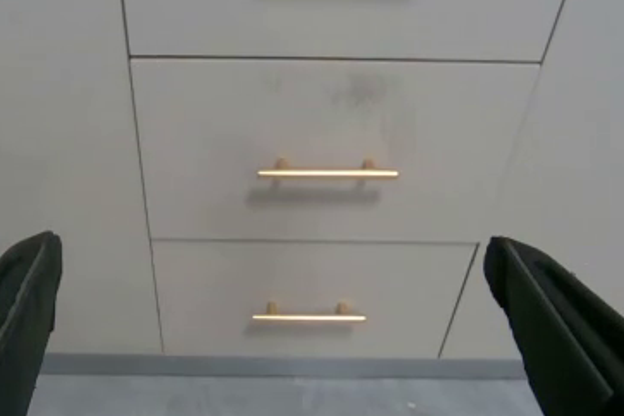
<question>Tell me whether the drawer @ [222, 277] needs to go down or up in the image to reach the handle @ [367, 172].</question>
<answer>up</answer>
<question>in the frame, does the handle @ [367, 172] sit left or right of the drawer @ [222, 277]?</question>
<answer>right</answer>
